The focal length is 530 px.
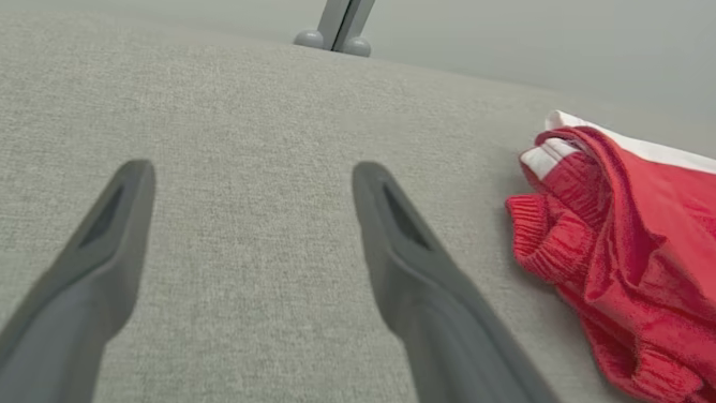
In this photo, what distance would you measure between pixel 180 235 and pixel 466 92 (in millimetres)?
273

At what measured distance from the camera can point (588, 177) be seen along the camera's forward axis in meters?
0.28

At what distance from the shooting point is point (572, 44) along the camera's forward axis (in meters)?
0.79

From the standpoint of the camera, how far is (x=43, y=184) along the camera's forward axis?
210mm

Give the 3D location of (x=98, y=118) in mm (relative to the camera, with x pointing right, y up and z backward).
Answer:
(-132, 42, -249)

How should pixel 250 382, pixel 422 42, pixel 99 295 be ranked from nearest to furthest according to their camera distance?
1. pixel 99 295
2. pixel 250 382
3. pixel 422 42

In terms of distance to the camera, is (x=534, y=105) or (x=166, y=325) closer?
(x=166, y=325)

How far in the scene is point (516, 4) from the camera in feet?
2.37

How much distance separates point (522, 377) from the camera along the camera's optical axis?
7.0 centimetres

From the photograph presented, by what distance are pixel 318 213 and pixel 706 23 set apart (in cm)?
79.8

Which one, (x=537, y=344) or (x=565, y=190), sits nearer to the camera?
(x=537, y=344)

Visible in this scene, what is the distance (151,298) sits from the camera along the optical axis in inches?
7.64

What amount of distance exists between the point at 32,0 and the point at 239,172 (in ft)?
1.65

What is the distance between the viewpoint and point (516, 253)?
27.7 centimetres

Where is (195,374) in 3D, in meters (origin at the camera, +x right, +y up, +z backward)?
(-0.056, -0.060, -0.183)

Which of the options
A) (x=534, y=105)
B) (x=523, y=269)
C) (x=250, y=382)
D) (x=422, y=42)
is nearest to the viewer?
(x=250, y=382)

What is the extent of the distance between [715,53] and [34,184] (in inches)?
37.45

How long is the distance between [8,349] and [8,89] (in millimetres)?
242

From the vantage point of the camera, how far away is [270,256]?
227mm

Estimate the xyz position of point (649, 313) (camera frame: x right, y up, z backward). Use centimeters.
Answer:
(11.7, -4.4, -24.1)

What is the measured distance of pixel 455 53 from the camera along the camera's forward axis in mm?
759

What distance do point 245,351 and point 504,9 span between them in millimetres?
659
